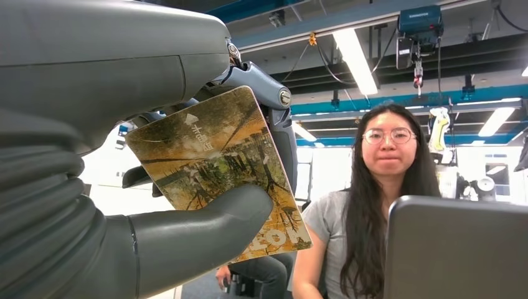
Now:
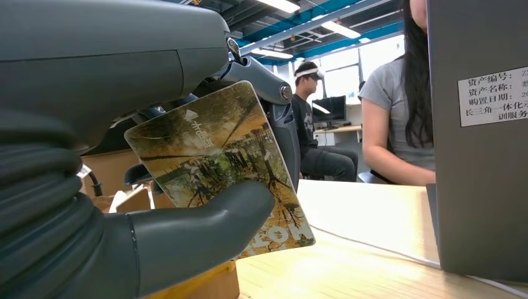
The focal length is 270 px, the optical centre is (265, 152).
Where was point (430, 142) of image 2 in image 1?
[364, 295]
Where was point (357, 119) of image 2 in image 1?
hidden
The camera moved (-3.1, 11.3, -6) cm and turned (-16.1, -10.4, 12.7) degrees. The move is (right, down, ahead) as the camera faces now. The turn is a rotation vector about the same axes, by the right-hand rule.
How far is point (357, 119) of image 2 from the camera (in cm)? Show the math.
Match in image 1: hidden, so can't triangulate
Estimated depth ≈ 281.4 cm
